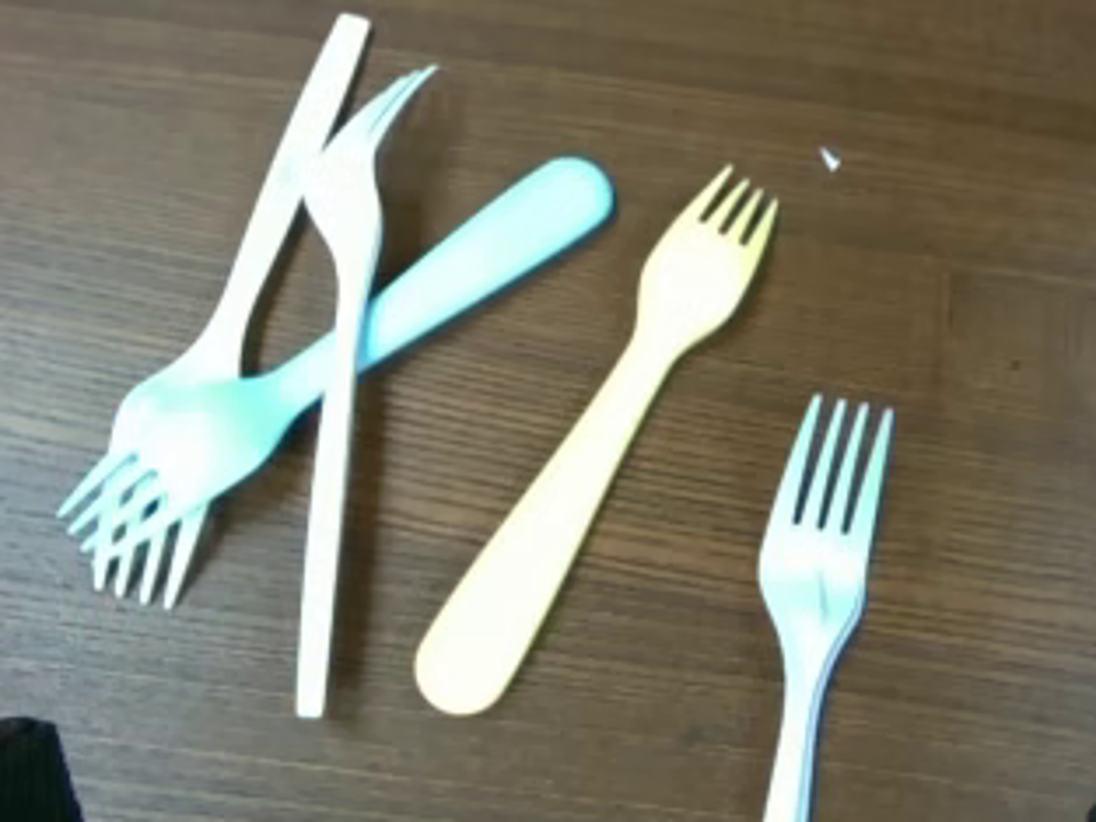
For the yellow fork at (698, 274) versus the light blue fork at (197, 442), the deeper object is the yellow fork.
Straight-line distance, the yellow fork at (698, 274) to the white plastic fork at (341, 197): 0.094 m.
